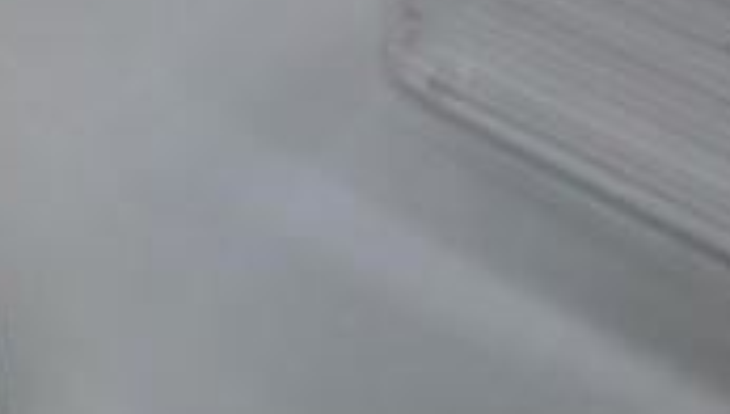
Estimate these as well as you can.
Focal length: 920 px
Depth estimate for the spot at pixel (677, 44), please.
Approximately 0.178 m

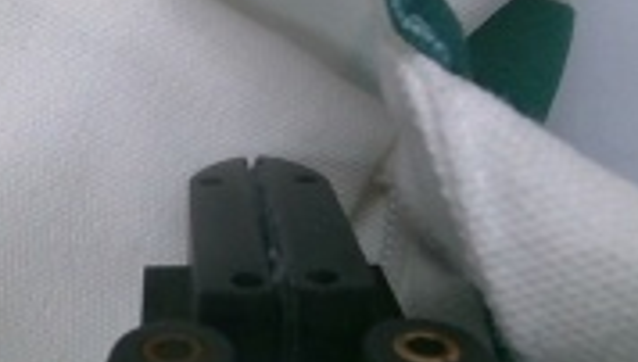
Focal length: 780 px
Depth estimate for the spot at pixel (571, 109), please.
Approximately 0.187 m

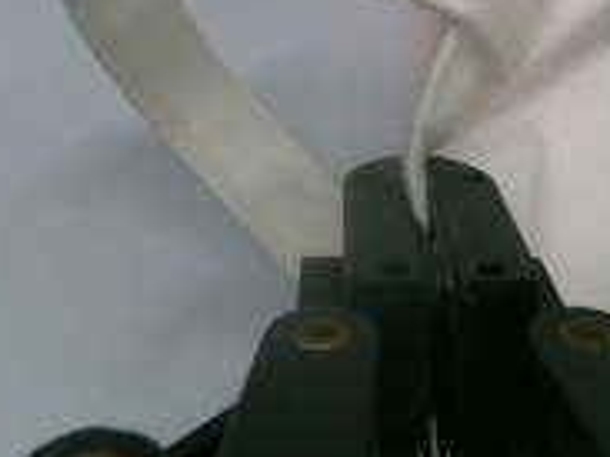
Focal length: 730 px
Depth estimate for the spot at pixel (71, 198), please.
Approximately 0.195 m

